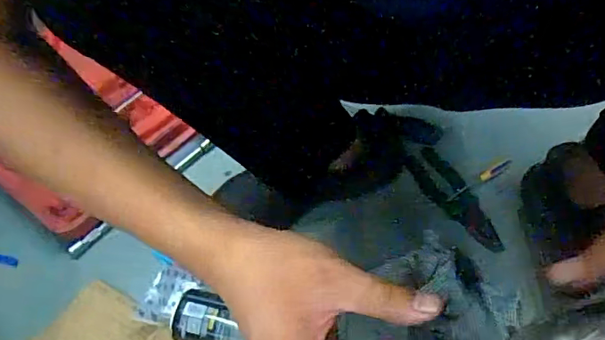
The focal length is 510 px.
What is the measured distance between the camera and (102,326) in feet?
2.224

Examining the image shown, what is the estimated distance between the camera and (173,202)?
322 millimetres

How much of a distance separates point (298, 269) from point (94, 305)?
1.622 ft

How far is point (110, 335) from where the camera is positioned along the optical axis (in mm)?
669

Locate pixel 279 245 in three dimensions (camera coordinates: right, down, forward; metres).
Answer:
(-0.013, 0.044, 0.301)

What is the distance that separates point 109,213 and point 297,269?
0.432ft

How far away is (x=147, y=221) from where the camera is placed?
33.2cm

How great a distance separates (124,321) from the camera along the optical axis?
674mm

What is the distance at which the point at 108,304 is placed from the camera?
0.691 metres

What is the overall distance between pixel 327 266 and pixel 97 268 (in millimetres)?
560

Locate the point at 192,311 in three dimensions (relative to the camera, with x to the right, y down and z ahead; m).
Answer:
(-0.122, 0.161, 0.601)

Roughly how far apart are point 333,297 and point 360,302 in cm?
1.5

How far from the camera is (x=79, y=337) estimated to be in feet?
2.221

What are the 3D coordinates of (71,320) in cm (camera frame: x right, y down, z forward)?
(-29.0, 19.3, 69.4)

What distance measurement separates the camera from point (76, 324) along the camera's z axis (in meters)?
0.689

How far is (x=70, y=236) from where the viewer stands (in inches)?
31.26
